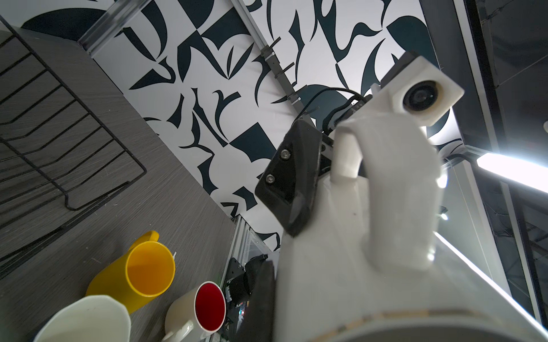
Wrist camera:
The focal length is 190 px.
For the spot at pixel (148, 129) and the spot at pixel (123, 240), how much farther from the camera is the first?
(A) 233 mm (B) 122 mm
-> (A)
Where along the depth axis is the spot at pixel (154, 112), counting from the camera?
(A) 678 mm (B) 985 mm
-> (A)
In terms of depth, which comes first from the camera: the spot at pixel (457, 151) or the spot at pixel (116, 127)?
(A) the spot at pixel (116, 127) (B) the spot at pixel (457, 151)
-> (A)
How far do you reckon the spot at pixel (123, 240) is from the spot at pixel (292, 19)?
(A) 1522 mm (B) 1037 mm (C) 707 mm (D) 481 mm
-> (C)
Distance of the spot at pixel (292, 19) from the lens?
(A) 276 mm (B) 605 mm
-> (B)
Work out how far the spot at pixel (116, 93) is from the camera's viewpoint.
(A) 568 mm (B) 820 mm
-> (A)
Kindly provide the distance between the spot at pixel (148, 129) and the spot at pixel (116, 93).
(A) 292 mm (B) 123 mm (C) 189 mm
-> (B)
